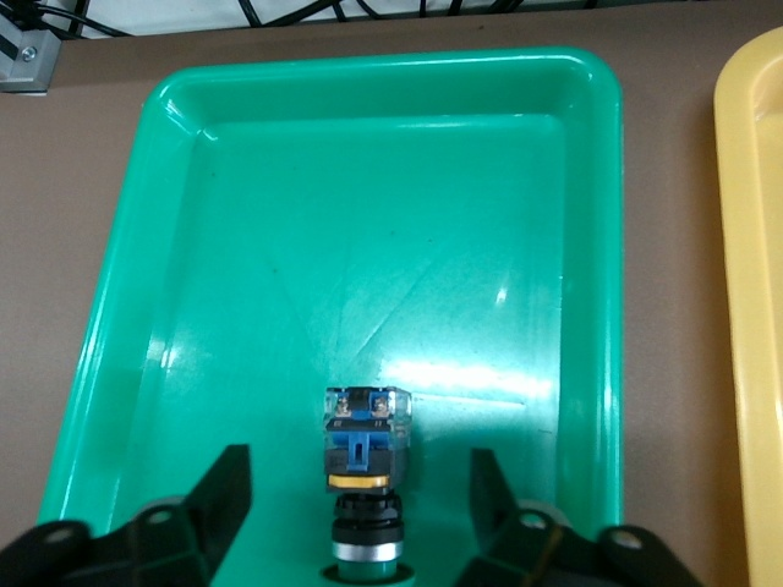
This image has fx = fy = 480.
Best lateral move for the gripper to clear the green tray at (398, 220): left.
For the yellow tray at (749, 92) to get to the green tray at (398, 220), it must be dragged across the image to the left.
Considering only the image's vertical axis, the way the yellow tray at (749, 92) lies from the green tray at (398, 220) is up.
